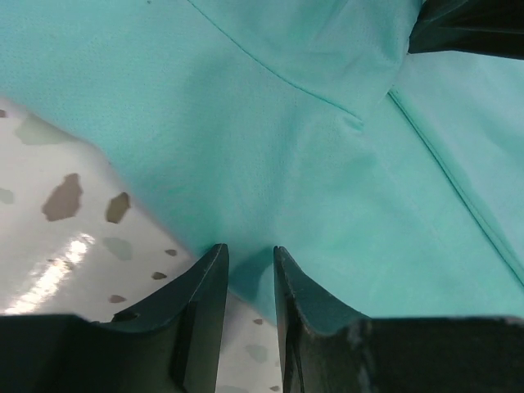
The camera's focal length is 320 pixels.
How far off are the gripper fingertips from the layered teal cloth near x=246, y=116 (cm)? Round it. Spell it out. Six centimetres
